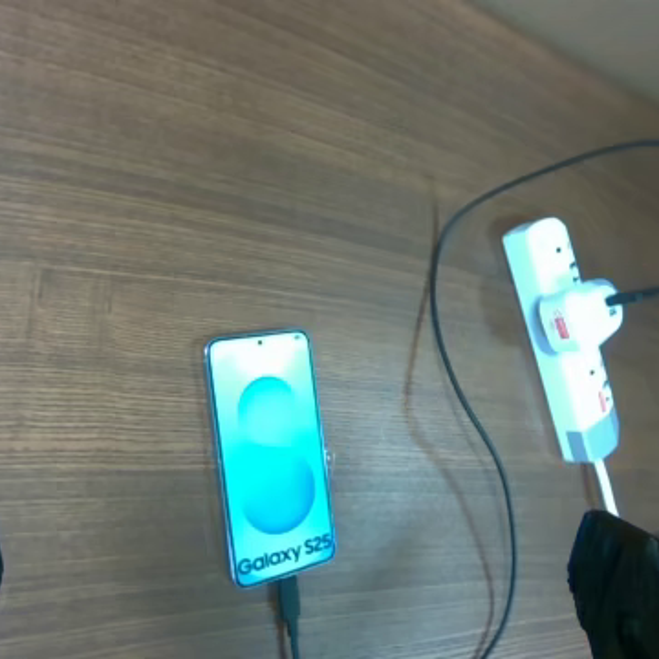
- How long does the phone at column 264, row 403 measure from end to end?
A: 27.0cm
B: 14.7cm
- B: 14.7cm
